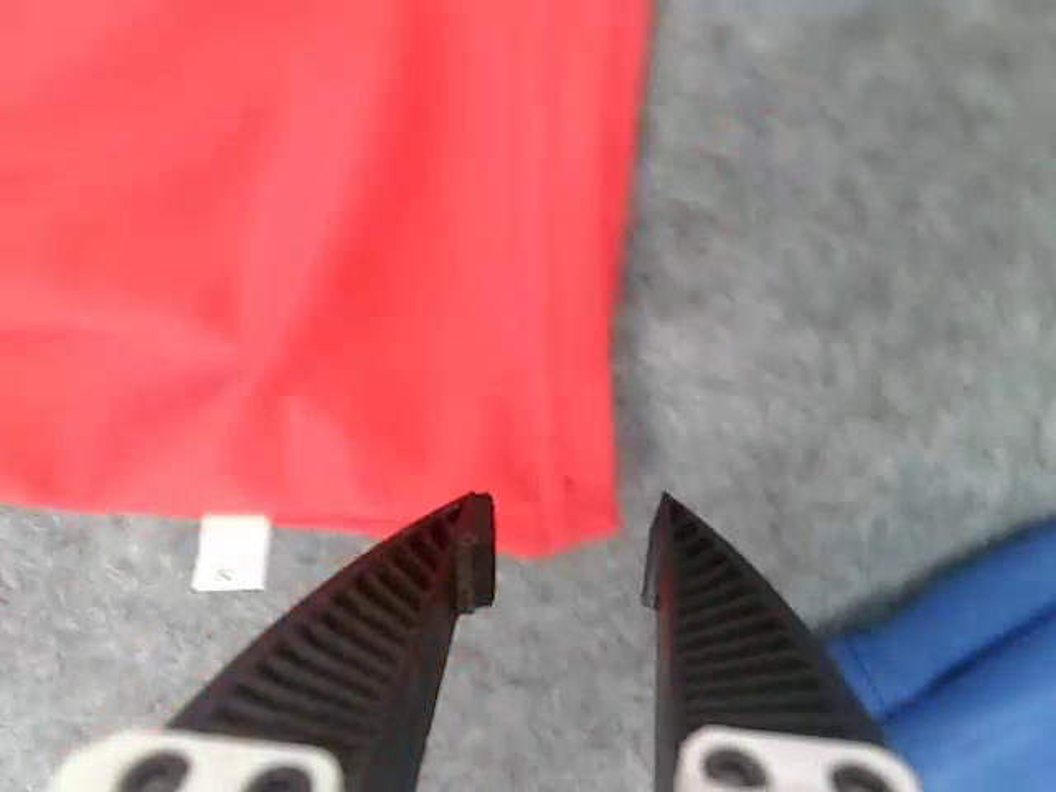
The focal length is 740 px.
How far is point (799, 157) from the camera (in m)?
0.15
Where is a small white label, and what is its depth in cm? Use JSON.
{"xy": [231, 550], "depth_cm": 18.8}
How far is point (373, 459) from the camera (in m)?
0.18
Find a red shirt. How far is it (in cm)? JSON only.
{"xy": [561, 497], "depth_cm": 18.0}
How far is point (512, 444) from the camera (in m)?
0.17
